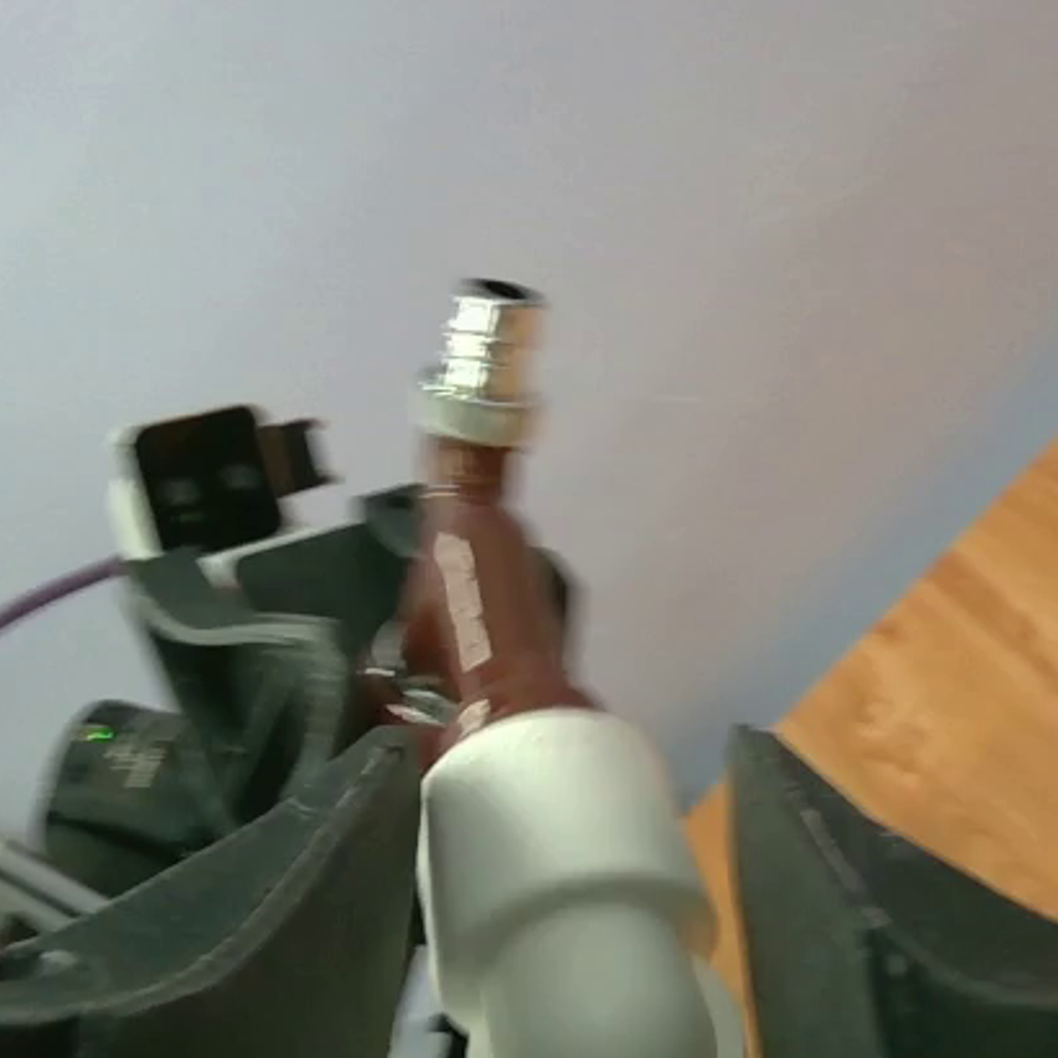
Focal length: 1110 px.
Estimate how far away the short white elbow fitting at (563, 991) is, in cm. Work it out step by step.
Real size ≈ 3.1 cm
Endpoints: (456, 1021), (705, 953)
Size in the image = √((705 - 456)² + (1021 - 953)²) = 258 px
Depth = focal length · real size / size in the image = 1110 · 3.1 / 258 = 13.3 cm
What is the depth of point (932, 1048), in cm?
6.2
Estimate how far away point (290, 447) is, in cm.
34.0
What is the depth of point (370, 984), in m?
0.108
